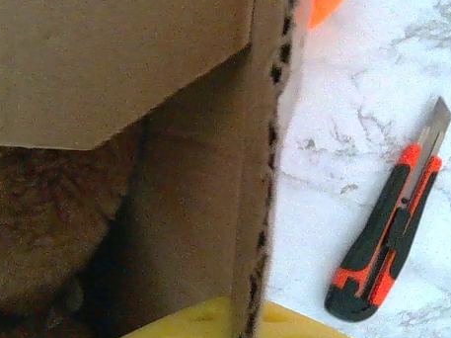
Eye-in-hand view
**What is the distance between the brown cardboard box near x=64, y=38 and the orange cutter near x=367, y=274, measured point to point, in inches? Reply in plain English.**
The distance of the brown cardboard box near x=64, y=38 from the orange cutter near x=367, y=274 is about 10 in.

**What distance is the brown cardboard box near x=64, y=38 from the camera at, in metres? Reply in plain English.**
From the lens, the brown cardboard box near x=64, y=38 is about 0.08 m away.

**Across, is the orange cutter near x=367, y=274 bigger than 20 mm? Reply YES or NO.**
YES

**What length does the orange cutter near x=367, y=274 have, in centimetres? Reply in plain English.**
The estimate for the length of the orange cutter near x=367, y=274 is 17 cm.

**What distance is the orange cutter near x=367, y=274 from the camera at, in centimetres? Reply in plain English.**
Seen from the camera, the orange cutter near x=367, y=274 lies at a depth of 28 cm.

